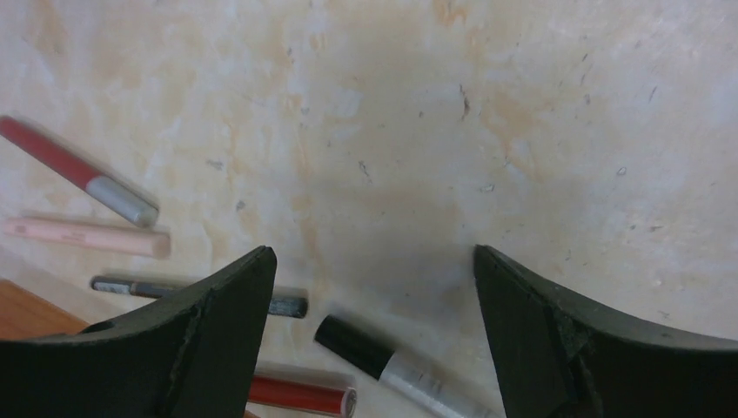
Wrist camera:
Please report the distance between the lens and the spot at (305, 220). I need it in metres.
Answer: 0.18
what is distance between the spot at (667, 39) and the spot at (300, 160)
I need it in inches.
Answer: 6
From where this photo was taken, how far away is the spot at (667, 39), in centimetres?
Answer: 12
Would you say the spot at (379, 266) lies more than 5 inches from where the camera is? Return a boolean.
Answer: True
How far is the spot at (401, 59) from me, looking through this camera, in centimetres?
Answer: 15
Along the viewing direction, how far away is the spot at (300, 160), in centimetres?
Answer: 17
